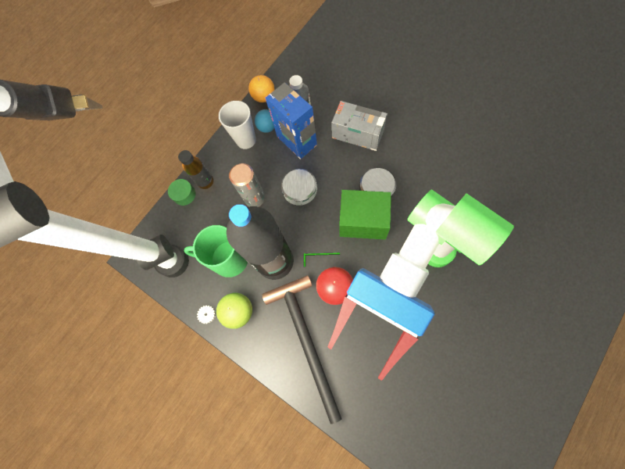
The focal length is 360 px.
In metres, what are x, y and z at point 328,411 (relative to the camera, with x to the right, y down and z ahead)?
(0.032, 0.352, 0.719)

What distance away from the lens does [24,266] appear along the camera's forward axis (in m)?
1.57

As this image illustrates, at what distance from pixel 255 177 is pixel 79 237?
375mm

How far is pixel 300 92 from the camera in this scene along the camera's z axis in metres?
0.86

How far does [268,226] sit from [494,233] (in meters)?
0.35

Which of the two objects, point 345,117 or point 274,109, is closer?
point 274,109

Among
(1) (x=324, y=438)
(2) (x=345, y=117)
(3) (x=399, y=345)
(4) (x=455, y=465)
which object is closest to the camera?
(3) (x=399, y=345)

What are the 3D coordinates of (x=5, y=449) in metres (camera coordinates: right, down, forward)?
(-1.150, 0.805, 1.353)

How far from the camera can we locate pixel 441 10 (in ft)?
3.38

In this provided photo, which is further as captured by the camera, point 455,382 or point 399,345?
point 455,382

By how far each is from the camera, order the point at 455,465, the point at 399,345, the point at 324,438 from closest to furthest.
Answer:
the point at 399,345, the point at 455,465, the point at 324,438

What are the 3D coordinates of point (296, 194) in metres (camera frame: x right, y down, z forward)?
(-0.038, -0.095, 0.855)

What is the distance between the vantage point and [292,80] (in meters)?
0.85

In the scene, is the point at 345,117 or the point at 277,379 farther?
the point at 345,117

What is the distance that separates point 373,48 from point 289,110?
1.328 ft

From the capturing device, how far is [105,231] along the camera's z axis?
1.818 feet

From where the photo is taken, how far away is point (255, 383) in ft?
4.45

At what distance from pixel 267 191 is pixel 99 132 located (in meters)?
1.32

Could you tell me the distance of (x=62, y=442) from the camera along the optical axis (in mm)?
1346

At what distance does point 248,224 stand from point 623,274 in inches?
31.63

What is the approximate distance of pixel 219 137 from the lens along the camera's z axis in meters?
0.96

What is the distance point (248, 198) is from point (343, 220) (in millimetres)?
227

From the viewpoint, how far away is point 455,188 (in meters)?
0.86
